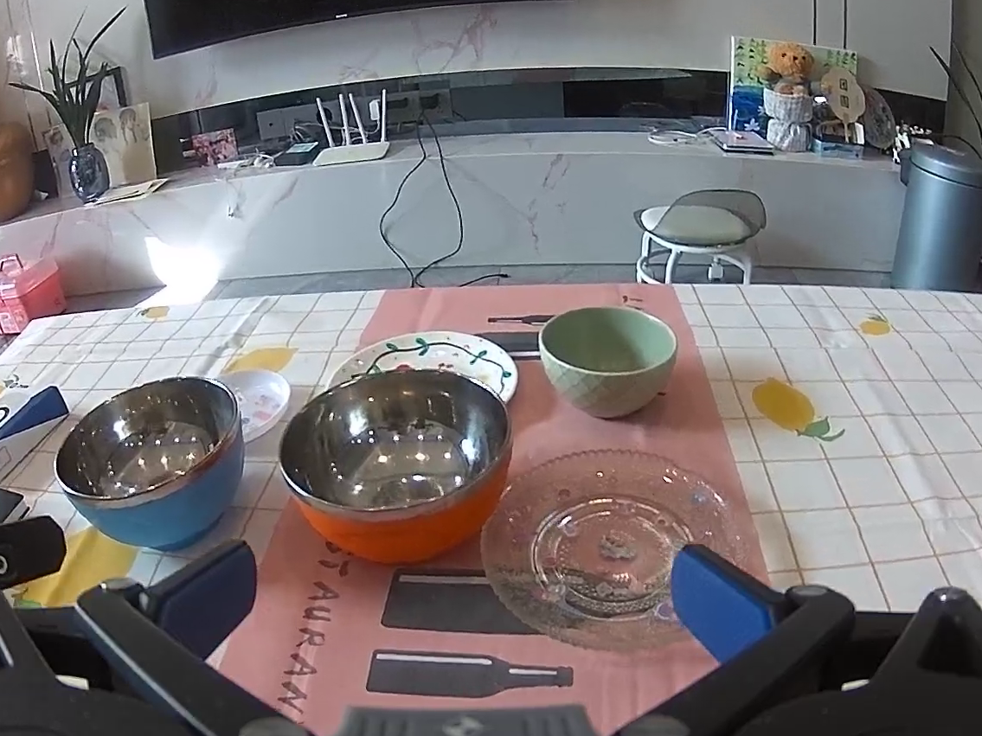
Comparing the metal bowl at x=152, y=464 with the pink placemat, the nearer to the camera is the pink placemat.
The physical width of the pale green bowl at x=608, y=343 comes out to 3.4 in.
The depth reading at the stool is 48.2 in.
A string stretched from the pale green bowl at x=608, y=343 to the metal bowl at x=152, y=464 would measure 12.9 in.
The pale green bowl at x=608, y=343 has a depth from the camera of 18.5 in.
